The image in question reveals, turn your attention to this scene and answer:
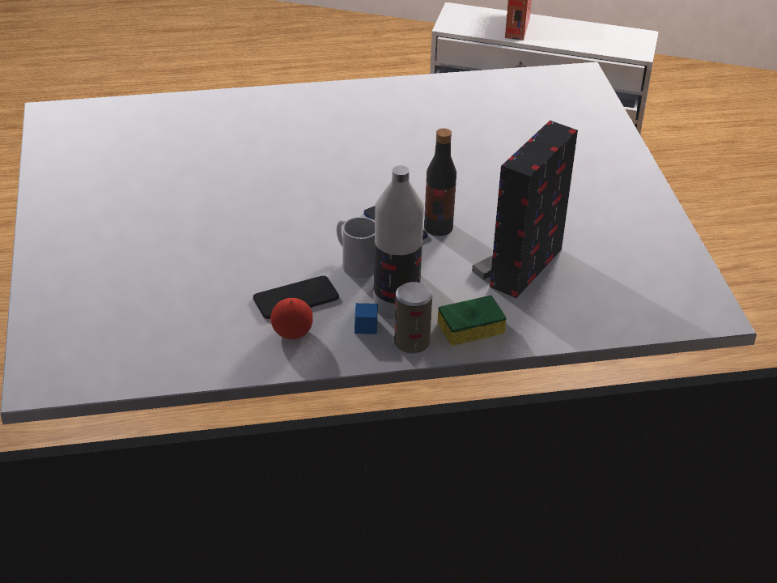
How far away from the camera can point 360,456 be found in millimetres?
1937

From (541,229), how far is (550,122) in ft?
0.67

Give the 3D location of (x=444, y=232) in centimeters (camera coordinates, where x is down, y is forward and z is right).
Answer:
(-12.0, 262.9, 11.5)

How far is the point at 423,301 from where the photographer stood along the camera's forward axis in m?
2.28

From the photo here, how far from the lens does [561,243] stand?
8.490 feet

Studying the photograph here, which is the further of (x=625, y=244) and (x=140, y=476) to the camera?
(x=625, y=244)

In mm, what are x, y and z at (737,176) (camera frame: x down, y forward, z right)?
(-394, 4397, 1193)

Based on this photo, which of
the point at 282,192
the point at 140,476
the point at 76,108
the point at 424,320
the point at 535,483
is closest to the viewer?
the point at 140,476

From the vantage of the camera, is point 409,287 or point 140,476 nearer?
point 140,476

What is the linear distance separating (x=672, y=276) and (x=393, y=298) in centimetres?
57.5

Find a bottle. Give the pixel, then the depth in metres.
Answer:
(440,187), 2.554 metres

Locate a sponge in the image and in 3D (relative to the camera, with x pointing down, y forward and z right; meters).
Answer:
[471, 320], at (0.053, 2.372, 0.153)

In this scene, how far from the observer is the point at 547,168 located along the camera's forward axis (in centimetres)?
235.9

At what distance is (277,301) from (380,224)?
0.28 metres

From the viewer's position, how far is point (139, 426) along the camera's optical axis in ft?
11.28

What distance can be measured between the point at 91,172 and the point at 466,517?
1211 mm

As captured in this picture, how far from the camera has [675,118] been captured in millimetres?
4670

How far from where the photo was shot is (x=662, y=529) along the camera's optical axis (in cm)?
218.4

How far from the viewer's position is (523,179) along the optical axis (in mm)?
2313
